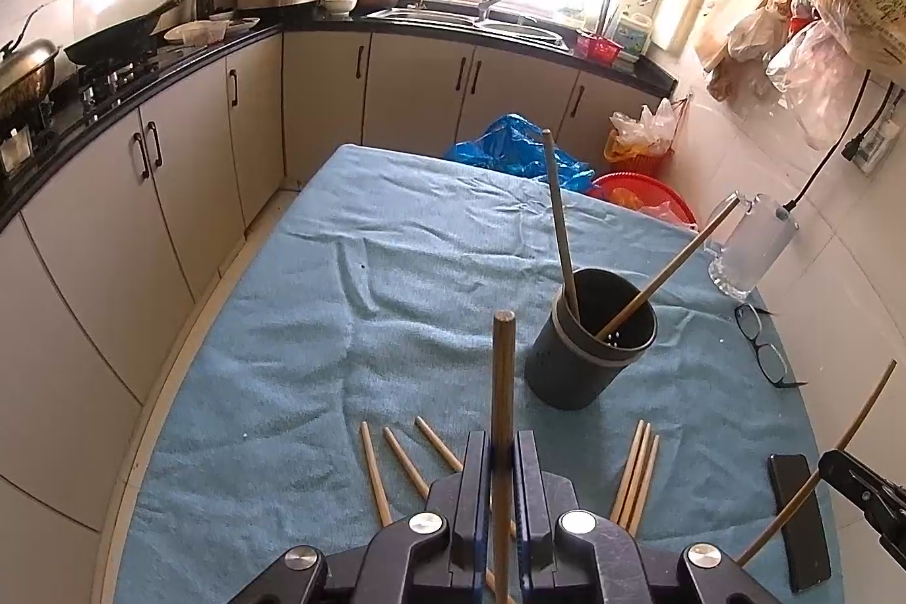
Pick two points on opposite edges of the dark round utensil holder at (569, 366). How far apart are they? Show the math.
Real size ≈ 12.5 cm
Edge pixels: (531, 390), (635, 287)
Size in pixels = sqrt((635 - 531)^2 + (390 - 287)^2) = 146 px
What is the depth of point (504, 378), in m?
0.107
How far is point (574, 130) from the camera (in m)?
1.341
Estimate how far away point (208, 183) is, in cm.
93.9
